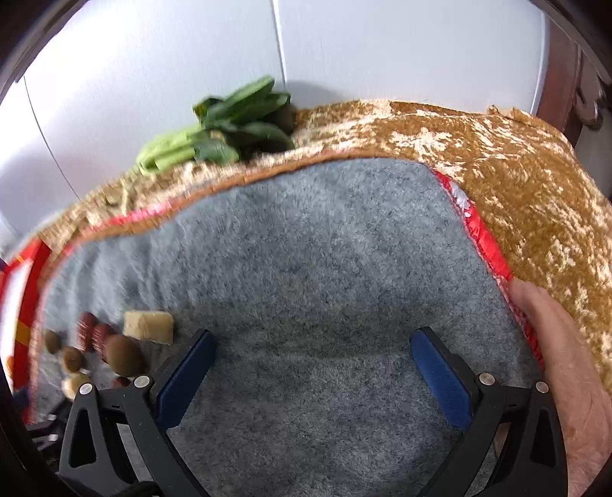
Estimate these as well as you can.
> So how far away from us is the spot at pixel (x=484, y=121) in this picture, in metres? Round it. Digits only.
0.19
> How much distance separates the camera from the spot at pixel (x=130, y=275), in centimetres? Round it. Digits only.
13
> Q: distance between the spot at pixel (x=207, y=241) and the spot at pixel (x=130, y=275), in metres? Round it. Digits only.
0.07
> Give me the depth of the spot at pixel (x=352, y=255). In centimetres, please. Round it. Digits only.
12
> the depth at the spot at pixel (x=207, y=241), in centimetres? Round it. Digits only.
13
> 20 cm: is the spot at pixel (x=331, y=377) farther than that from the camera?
no
